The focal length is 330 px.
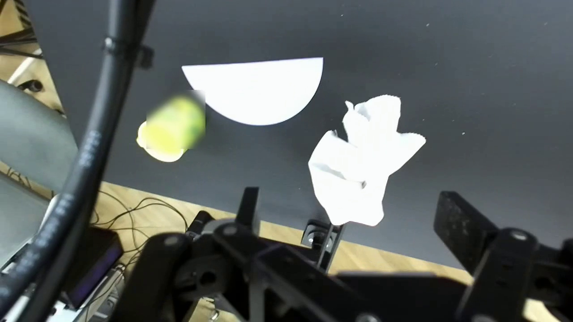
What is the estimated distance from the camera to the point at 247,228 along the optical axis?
12.1 cm

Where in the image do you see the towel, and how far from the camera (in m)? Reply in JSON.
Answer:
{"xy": [369, 154], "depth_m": 0.335}

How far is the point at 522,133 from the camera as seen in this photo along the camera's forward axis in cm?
52.1

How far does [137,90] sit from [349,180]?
50.7cm

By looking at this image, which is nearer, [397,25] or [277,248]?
[277,248]

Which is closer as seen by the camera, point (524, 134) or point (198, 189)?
point (524, 134)

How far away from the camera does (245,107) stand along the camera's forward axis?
2.021 feet

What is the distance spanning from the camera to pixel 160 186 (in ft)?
2.657

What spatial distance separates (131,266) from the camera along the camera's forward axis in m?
2.667

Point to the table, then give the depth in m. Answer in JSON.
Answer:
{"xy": [470, 80], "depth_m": 0.494}

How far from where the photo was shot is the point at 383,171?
0.329m

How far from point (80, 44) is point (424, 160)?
2.217 ft

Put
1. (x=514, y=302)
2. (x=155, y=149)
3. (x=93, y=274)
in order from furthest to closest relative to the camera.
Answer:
(x=93, y=274)
(x=155, y=149)
(x=514, y=302)

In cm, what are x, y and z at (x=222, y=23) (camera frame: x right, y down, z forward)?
(-10.7, -22.7, 53.5)

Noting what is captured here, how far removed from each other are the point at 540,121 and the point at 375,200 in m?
0.360

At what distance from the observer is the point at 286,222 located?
77.8 centimetres

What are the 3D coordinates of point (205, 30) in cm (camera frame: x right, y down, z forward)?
(-13.8, -22.1, 54.9)

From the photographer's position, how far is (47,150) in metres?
1.372

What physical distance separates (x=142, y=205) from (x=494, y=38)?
218.8cm
